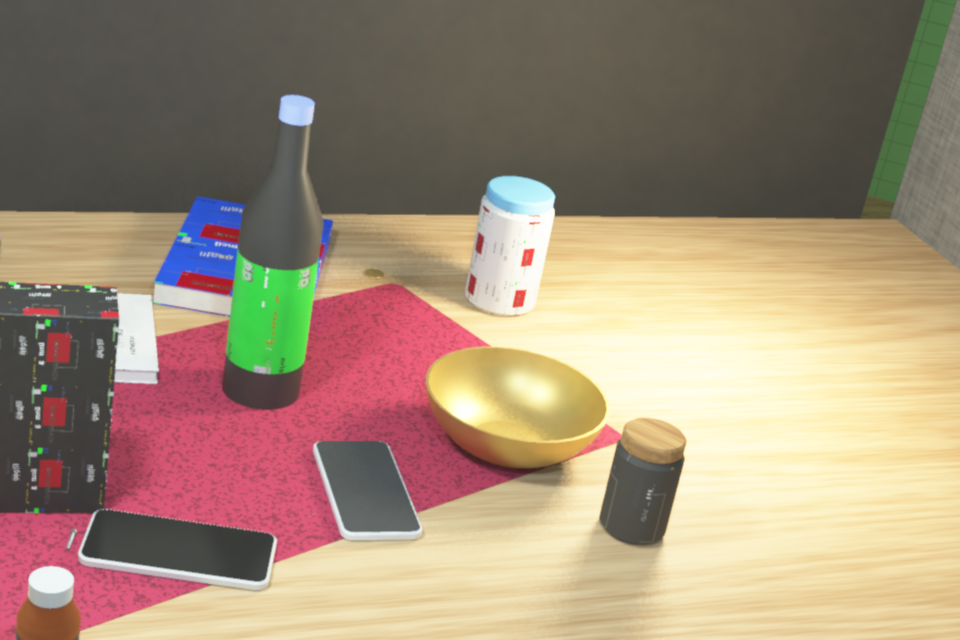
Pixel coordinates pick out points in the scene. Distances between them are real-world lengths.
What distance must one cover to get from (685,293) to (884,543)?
51.1 centimetres

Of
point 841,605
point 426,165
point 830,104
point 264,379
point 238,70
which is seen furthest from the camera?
point 830,104

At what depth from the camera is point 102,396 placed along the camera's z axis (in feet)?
4.439

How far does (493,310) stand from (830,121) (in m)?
0.743

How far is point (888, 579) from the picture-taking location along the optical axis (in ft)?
5.005

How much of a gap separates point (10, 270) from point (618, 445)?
69.9cm

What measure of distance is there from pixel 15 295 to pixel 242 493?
0.275 m

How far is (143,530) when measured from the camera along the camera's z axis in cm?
138.2

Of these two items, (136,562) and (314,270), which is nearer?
(136,562)

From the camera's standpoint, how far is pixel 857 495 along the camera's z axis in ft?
5.416

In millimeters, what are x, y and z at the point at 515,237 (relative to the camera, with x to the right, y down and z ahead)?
(39, -90, 1819)

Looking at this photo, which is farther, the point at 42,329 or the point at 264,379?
the point at 264,379

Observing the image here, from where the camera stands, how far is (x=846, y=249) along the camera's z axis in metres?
2.221

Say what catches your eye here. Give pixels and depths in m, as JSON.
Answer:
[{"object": "bottle", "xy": [49, 607], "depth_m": 1.146}]

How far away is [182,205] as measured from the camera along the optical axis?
207.5 centimetres

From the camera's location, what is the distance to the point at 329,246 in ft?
6.411

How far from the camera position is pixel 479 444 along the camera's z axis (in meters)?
1.534

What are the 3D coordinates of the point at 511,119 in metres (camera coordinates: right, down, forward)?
(0.041, -0.262, 2.178)
